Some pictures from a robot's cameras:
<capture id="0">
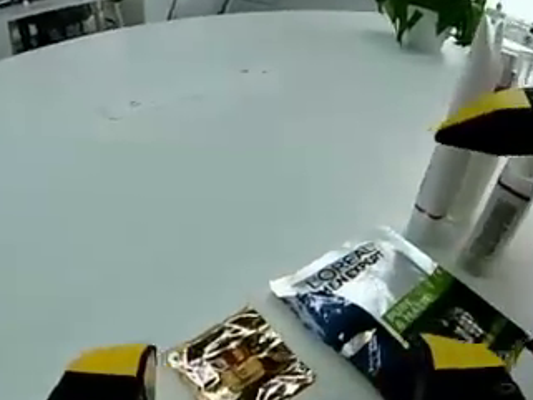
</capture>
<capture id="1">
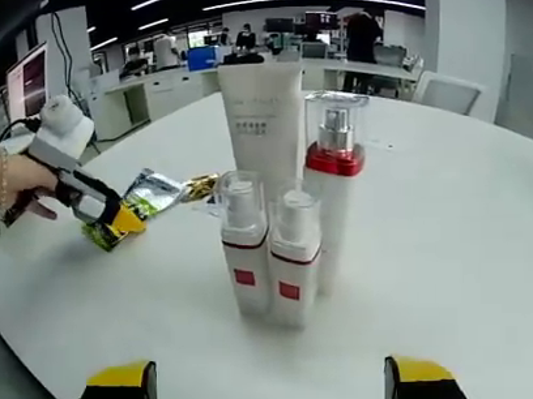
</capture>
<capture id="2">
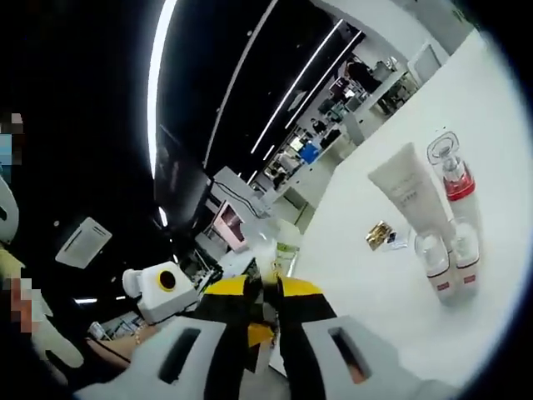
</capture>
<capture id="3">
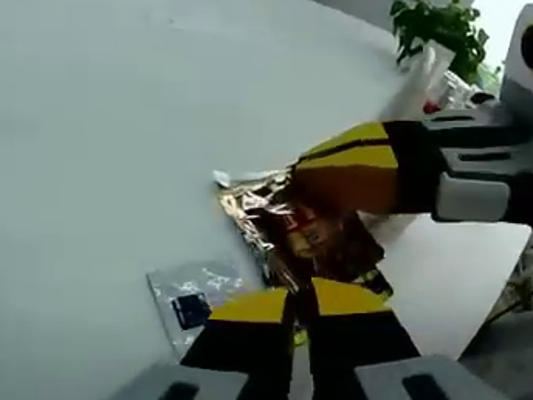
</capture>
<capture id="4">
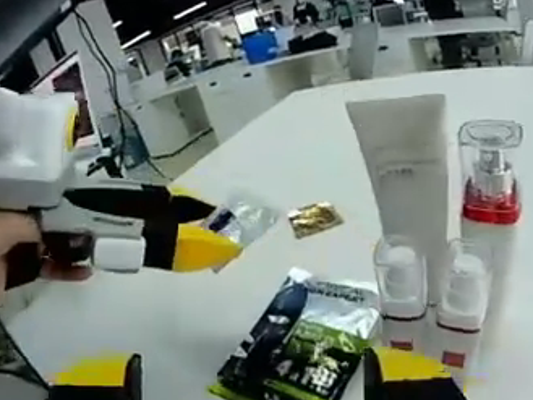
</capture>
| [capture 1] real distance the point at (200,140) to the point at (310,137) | 49.0 cm. |
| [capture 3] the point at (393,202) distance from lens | 13.8 cm. |
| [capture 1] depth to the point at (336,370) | 17.4 cm. |
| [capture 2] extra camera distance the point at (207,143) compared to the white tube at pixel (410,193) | 353.2 cm. |
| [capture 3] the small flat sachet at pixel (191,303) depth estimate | 20.9 cm. |
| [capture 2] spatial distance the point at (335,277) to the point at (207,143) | 387.6 cm. |
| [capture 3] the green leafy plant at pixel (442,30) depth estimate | 78.2 cm. |
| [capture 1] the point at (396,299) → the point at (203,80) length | 275.6 cm. |
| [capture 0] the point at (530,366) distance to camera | 17.5 cm. |
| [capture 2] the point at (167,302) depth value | 15.5 cm. |
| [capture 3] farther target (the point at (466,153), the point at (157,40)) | The point at (157,40). |
